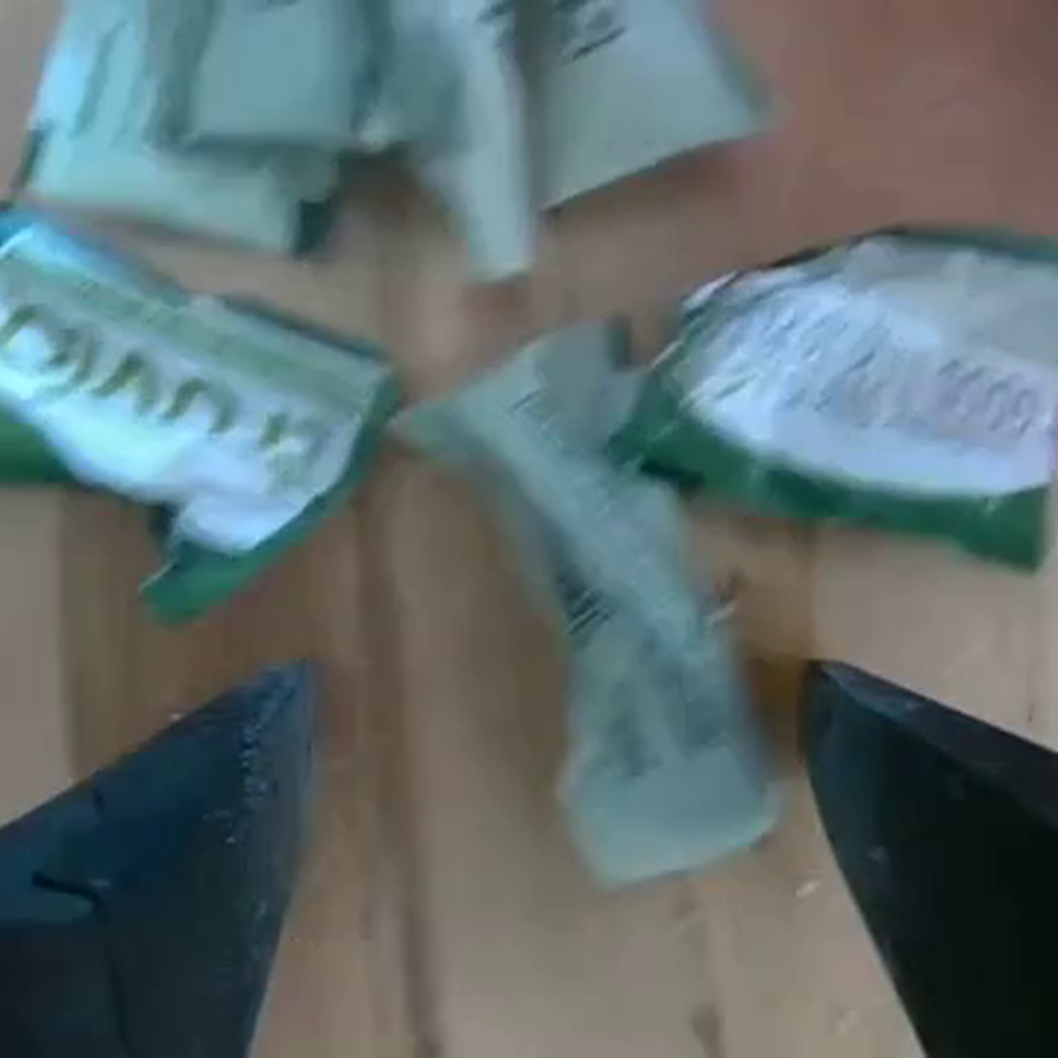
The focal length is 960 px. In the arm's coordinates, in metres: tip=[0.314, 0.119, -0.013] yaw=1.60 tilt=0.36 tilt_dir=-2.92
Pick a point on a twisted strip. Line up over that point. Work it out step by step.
Twisted strip: pixel (621, 630)
Spot straight below the gripper: (572, 695)
Gap right in the image: about 0.005 m
Gap up in the image: about 0.008 m
Image right, in the arm's axes = (cos(yaw), sin(yaw)) = (cos(1.60), sin(1.60)) = (-0.029, 1.000)
Image up, in the arm's axes = (-sin(yaw), cos(yaw)) = (-1.000, -0.029)
Move = gap right * image right + gap up * image up = 0.005 * (-0.029, 1.000) + 0.008 * (-1.000, -0.029) = (-0.008, 0.005) m
New position = tip + move = (0.314, 0.119) + (-0.008, 0.005) = (0.306, 0.124) m
Distance to move = sqrt((-0.008)^2 + 0.005^2) = 0.009 m
Lined up before the move (within 0.02 m)? 0.009 < 0.02, so yes
